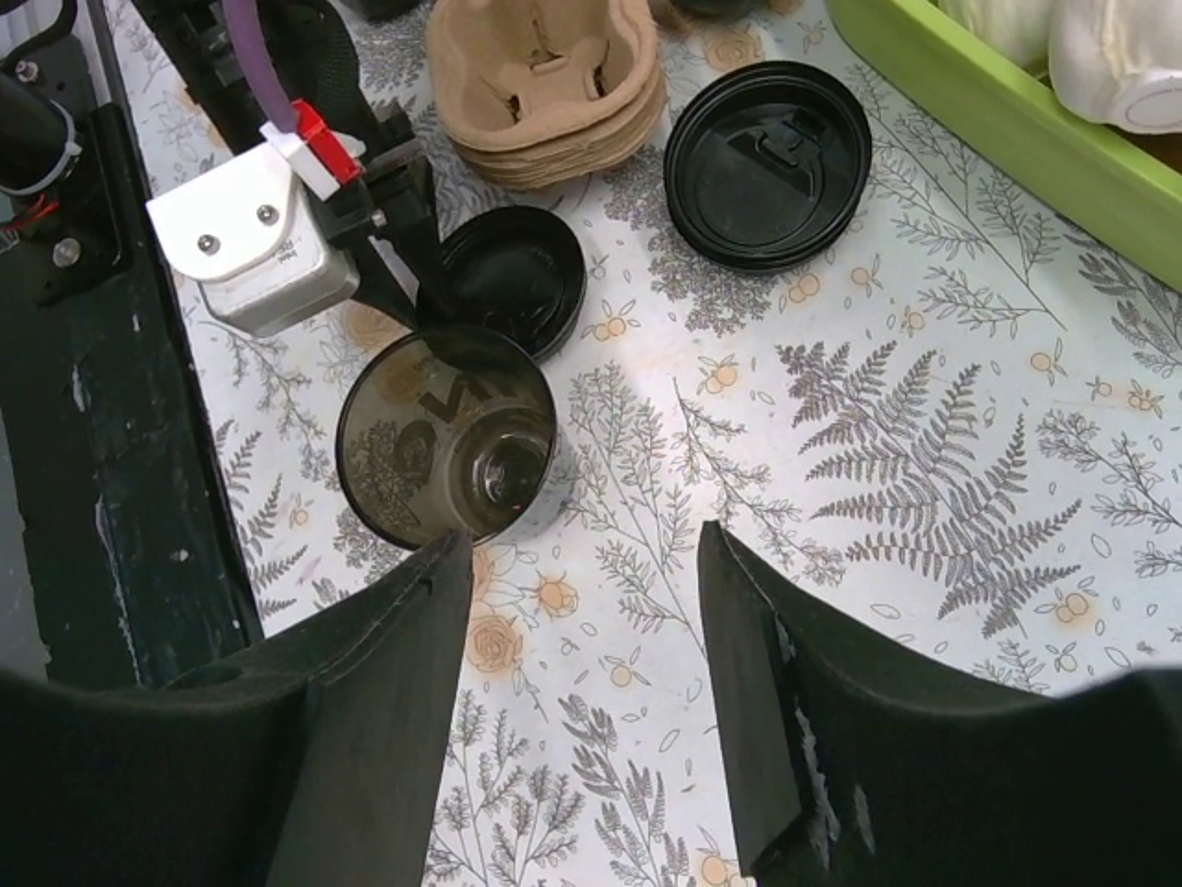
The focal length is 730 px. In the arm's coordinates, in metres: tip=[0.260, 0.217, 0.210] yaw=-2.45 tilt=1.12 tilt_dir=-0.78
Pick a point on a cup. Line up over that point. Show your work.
Cup: pixel (449, 435)
Spot straight below the gripper: (674, 593)
Gap right in the image ≈ -0.105 m
Gap up in the image ≈ 0.074 m
Image right, in the arm's axes = (cos(yaw), sin(yaw)) = (cos(-2.45), sin(-2.45)) = (-0.770, -0.638)
Image up, in the arm's axes = (-sin(yaw), cos(yaw)) = (0.638, -0.770)
Move = gap right × image right + gap up × image up = -0.105 × (-0.770, -0.638) + 0.074 × (0.638, -0.770) = (0.128, 0.010) m
Target = tip + move = (0.260, 0.217) + (0.128, 0.010) = (0.388, 0.227) m
Length of the move = √(0.128² + 0.010²) = 0.128 m
Lined up to begin with (within 0.02 m)? 0.128 ≥ 0.02, so no
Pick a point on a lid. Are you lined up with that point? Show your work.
Lid: pixel (769, 148)
Spot straight below the gripper: (674, 593)
Gap right in the image ≈ 0.051 m
Gap up in the image ≈ 0.202 m
Image right, in the arm's axes = (cos(yaw), sin(yaw)) = (cos(-2.45), sin(-2.45)) = (-0.770, -0.638)
Image up, in the arm's axes = (-sin(yaw), cos(yaw)) = (0.638, -0.770)
Move = gap right × image right + gap up × image up = 0.051 × (-0.770, -0.638) + 0.202 × (0.638, -0.770) = (0.090, -0.188) m
Target = tip + move = (0.260, 0.217) + (0.090, -0.188) = (0.350, 0.029) m
Length of the move = √(0.090² + (-0.188)²) = 0.208 m
Lined up (within 0.02 m)? 0.208 ≥ 0.02, so no
